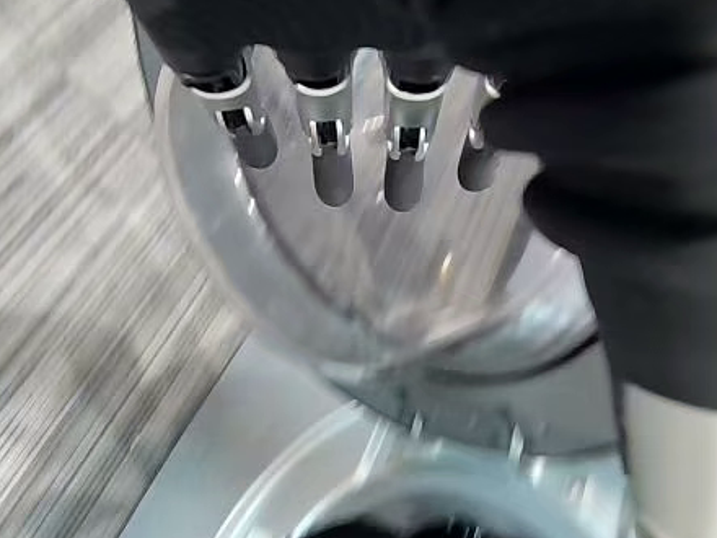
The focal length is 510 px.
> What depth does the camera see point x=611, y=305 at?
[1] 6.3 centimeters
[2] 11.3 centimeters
1
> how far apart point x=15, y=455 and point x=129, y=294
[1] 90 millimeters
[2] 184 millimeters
2
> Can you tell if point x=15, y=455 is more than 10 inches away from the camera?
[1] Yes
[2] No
1
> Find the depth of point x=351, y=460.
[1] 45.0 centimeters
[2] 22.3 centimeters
1
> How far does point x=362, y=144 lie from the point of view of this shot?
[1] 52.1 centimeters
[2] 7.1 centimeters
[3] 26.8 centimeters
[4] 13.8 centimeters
3
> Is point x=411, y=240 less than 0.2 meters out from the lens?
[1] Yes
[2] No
2
